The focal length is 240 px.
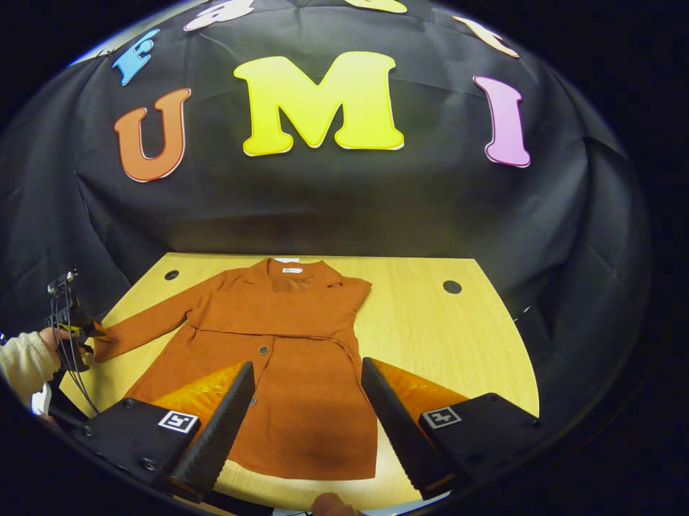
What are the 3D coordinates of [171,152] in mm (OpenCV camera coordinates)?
(-416, -311, 397)

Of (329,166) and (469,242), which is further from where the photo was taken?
(469,242)

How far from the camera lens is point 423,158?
47.0 centimetres

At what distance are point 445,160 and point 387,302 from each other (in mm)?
411

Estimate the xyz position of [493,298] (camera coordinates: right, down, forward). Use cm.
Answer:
(41.7, 11.9, 53.3)

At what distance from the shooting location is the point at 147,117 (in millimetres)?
308

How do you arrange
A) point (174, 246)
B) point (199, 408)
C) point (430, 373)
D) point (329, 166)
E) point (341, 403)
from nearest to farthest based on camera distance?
1. point (199, 408)
2. point (341, 403)
3. point (430, 373)
4. point (329, 166)
5. point (174, 246)

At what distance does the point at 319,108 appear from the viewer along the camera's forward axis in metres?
0.40

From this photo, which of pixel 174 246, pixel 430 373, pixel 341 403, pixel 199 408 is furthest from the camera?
pixel 174 246

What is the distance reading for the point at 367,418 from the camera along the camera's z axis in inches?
10.68

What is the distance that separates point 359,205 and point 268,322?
378mm

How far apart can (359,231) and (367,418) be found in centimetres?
50.2

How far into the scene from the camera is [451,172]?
487mm

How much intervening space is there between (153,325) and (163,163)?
48.4 cm

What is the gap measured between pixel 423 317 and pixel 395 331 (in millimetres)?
82

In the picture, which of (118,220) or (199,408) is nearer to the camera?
(199,408)

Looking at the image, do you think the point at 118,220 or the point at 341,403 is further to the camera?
the point at 118,220

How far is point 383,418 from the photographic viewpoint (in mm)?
96

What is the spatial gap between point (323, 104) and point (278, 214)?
33.5cm

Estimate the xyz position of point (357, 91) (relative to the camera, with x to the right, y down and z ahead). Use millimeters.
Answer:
(47, -401, 369)

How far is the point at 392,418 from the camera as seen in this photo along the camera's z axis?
85mm

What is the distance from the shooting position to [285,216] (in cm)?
57.9

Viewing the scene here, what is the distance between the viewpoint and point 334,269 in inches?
25.58
